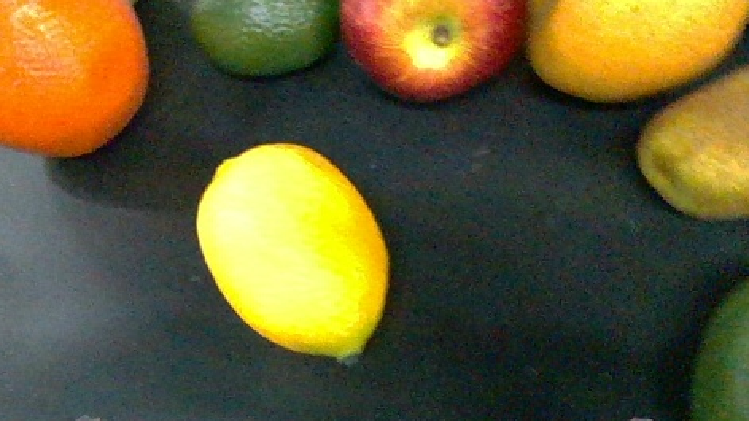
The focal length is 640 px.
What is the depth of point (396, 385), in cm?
25.6
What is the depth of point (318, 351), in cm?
23.3
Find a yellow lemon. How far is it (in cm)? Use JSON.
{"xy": [293, 245], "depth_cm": 22.3}
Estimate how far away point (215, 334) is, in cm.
28.1
